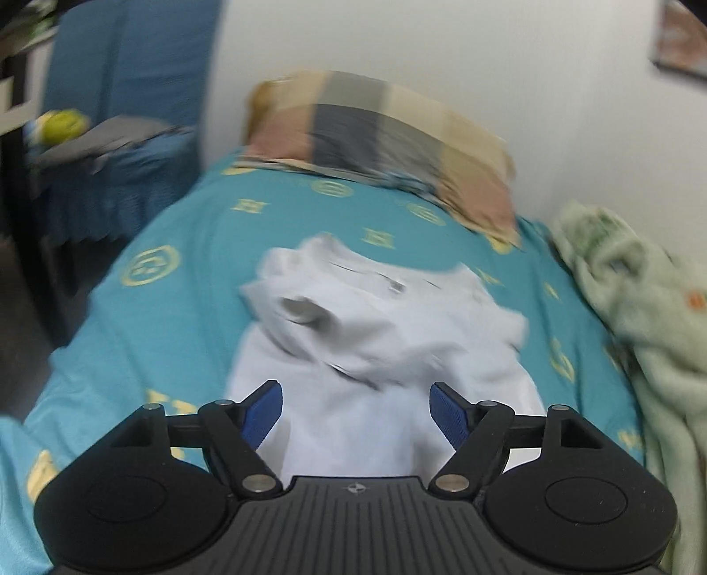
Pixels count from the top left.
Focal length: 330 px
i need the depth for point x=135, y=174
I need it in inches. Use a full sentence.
From the viewpoint of this photo, point x=135, y=174 is 23.0 inches away.
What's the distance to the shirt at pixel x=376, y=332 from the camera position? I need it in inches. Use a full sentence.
The estimated depth of the shirt at pixel x=376, y=332 from the camera is 9.4 inches.
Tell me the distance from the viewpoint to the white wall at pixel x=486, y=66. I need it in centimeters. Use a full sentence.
The z-distance from the camera to the white wall at pixel x=486, y=66 is 81.3 centimeters.
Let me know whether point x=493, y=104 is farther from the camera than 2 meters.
No
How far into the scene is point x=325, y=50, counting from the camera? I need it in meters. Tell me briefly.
The depth of point x=325, y=50 is 0.779 meters.
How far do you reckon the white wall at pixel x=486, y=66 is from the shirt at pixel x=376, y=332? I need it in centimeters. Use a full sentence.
The direct distance between the white wall at pixel x=486, y=66 and the shirt at pixel x=376, y=332 works out to 108.7 centimeters.
